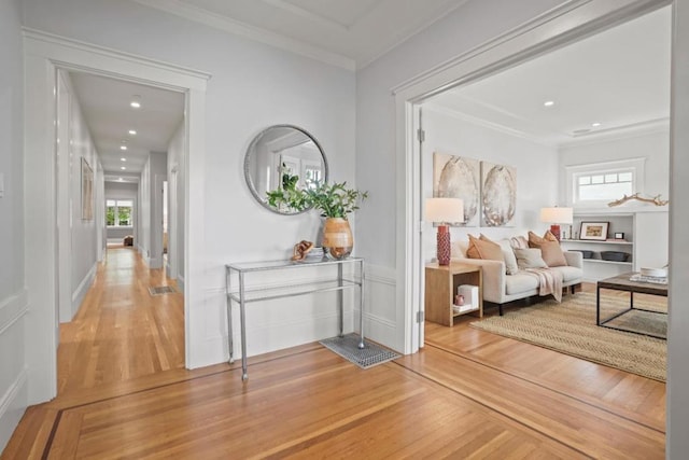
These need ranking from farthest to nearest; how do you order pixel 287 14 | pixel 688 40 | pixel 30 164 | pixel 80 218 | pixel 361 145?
pixel 80 218, pixel 361 145, pixel 287 14, pixel 30 164, pixel 688 40

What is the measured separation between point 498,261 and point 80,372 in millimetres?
4060

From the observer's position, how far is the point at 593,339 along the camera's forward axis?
3.16m

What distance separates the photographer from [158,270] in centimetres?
719

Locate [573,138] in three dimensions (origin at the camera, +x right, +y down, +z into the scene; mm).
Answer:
(4014, -1606, 6102)

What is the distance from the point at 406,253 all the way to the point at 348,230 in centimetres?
51

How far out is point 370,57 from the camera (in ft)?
10.2

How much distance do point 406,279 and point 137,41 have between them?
2557 mm

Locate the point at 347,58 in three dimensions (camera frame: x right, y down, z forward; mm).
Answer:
(25, -1587, 3225)

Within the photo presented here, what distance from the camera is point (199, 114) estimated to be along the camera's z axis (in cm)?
252

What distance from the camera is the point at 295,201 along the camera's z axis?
2.90m

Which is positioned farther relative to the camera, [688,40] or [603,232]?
[603,232]

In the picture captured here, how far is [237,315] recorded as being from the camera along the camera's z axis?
2.72 metres

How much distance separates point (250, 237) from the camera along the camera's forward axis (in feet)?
9.07

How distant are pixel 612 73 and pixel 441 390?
365 centimetres

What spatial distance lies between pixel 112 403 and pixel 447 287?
292cm

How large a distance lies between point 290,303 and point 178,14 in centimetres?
232

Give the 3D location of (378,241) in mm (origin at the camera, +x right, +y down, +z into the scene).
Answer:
(300, 105, 3080)

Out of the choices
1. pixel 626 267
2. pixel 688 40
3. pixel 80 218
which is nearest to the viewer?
pixel 688 40

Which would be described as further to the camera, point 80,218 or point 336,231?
point 80,218

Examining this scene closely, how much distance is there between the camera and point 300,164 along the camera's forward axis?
3.00 m

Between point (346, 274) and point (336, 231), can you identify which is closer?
point (336, 231)

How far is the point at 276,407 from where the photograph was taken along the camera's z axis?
2018 mm
